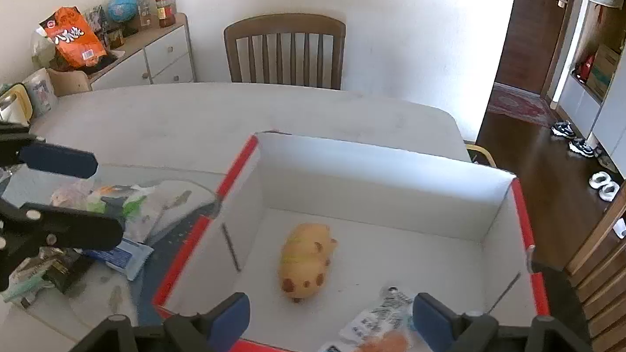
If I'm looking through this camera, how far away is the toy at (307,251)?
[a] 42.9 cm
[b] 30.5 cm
b
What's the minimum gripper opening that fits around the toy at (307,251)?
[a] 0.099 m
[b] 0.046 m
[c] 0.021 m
b
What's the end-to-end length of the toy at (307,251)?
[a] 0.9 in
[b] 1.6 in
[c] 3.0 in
c
